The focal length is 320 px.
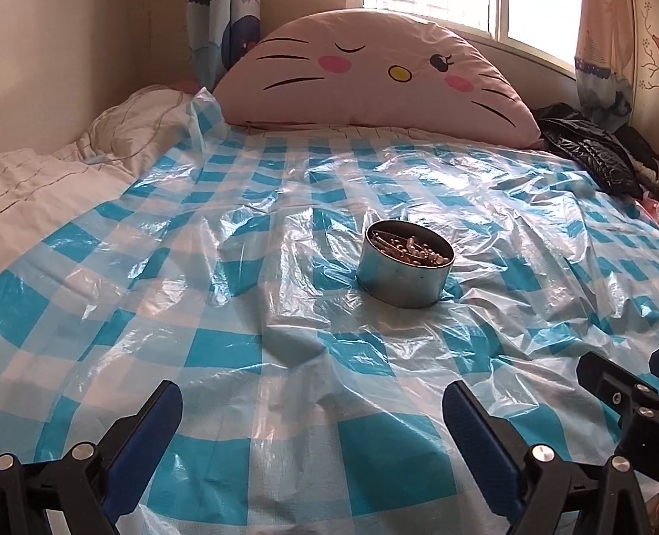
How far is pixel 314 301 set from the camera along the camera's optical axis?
0.301 meters

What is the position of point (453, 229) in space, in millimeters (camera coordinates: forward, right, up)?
(436, 176, 56)

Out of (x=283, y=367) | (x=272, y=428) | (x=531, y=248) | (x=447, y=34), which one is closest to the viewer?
(x=272, y=428)

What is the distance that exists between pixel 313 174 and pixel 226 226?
0.278 meters

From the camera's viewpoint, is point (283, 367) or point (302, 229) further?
point (302, 229)

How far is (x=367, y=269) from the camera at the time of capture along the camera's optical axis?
1.068ft

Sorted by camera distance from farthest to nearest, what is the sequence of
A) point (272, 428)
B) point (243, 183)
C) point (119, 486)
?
point (243, 183), point (272, 428), point (119, 486)

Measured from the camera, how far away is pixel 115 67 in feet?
2.464

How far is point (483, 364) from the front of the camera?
0.804 feet

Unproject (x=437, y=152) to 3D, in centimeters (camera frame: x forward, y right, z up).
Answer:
(81.5, 29.6, 31.7)

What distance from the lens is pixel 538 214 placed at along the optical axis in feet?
1.780

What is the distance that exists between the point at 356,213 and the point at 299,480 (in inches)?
14.46

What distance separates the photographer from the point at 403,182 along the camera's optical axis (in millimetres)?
625

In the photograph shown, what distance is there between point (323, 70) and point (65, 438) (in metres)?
1.015

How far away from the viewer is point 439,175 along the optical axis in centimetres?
65.2

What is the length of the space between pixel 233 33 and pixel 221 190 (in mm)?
709

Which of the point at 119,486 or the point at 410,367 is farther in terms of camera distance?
the point at 410,367

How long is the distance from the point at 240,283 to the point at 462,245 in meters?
0.286

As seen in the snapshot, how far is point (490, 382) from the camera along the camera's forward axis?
227mm

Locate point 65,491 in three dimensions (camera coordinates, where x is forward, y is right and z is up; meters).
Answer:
(0.039, -0.057, -0.048)

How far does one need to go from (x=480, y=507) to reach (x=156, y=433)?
0.526ft

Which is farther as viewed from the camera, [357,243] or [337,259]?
[357,243]

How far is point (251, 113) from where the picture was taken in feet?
2.902
